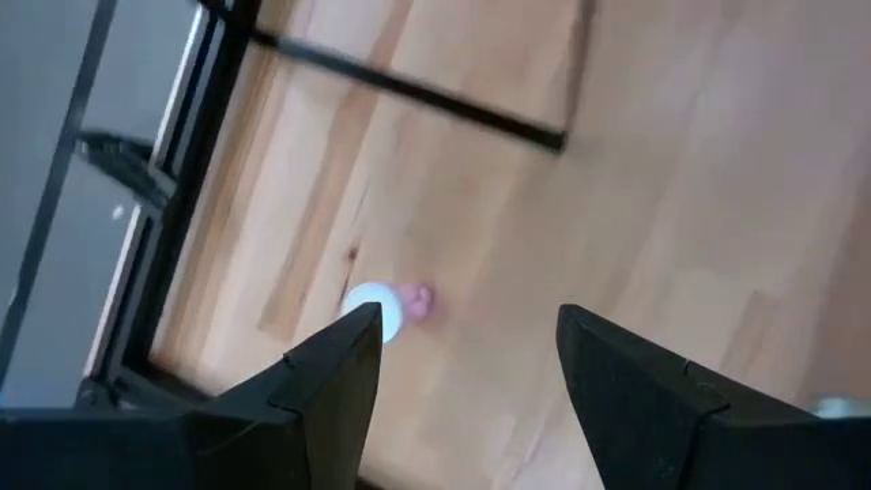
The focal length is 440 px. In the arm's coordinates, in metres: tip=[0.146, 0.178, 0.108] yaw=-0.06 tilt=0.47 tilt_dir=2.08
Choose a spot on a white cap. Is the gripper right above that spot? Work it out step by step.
White cap: at (373, 291)
Where the gripper would land: (522, 295)
Error right in the image ~ -0.056 m
Error up in the image ~ 0.005 m
Image right, in the arm's axes = (cos(yaw), sin(yaw)) = (cos(-0.06), sin(-0.06)) = (0.998, -0.060)
Image up, in the arm's axes = (-sin(yaw), cos(yaw)) = (0.060, 0.998)
Move = error right * image right + error up * image up = -0.056 * (0.998, -0.060) + 0.005 * (0.060, 0.998) = (-0.056, 0.008) m
New position = tip + move = (0.146, 0.178) + (-0.056, 0.008) = (0.090, 0.186) m
Length of the move = sqrt((-0.056)**2 + 0.008**2) = 0.057 m
Lined up (within 0.02 m)? 0.057 >= 0.02, so no
